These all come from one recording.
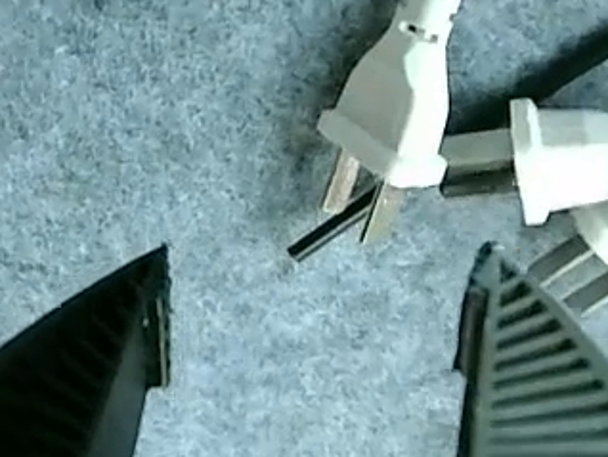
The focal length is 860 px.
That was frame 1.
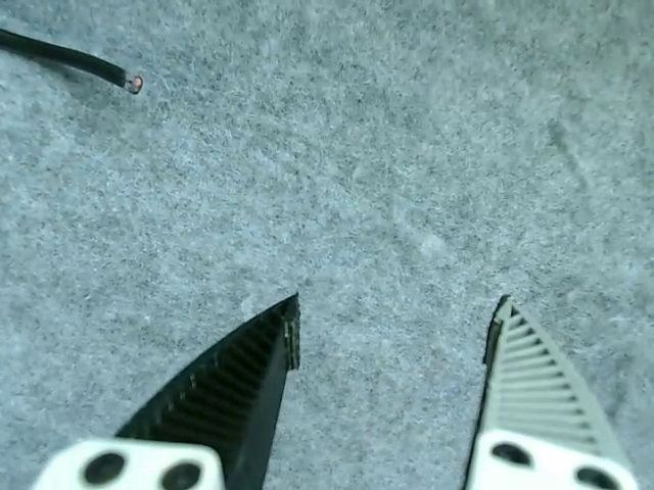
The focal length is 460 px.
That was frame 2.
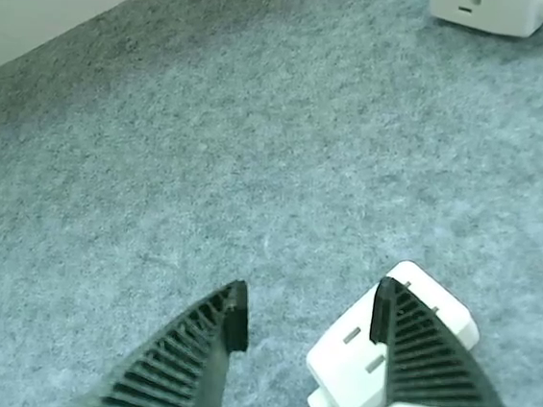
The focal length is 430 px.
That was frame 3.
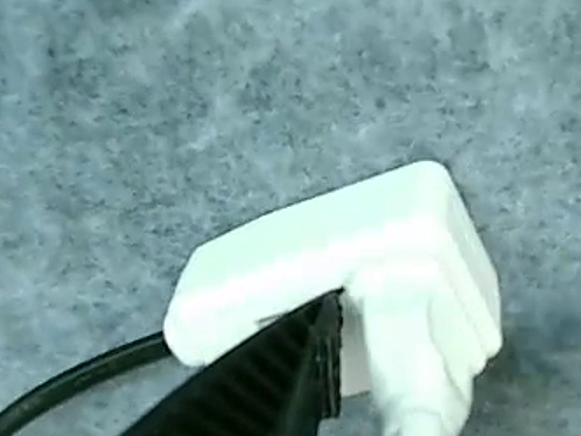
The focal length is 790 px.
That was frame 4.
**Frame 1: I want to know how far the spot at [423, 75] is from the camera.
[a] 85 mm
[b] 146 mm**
b

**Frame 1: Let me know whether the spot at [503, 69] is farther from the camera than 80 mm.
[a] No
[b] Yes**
b

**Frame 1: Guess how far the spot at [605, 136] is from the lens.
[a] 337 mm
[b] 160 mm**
b

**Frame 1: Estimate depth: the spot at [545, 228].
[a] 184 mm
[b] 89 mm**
a

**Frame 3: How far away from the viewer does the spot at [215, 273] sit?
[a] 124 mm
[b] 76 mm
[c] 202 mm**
c

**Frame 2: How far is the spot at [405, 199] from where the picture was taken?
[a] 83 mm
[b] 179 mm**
b

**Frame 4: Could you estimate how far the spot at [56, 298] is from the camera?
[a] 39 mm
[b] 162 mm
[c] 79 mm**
b

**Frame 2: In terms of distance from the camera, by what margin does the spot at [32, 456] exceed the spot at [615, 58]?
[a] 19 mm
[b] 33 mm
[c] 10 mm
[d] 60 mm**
b

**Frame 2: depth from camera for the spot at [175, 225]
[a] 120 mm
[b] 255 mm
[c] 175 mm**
c

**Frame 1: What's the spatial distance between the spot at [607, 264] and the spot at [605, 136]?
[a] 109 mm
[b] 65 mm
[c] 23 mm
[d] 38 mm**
d

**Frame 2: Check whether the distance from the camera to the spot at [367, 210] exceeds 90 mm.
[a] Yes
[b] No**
a

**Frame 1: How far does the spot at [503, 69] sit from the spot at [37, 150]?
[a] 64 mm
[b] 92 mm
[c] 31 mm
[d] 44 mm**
b

